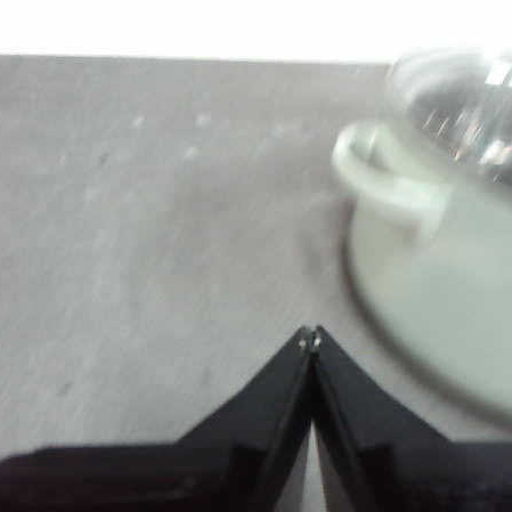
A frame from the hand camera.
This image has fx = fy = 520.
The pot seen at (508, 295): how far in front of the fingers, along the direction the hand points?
The pot seen at (508, 295) is 9.5 centimetres ahead.

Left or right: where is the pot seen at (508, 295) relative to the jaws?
Right, judging by the image.

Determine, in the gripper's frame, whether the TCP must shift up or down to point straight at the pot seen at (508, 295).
You'd move down.

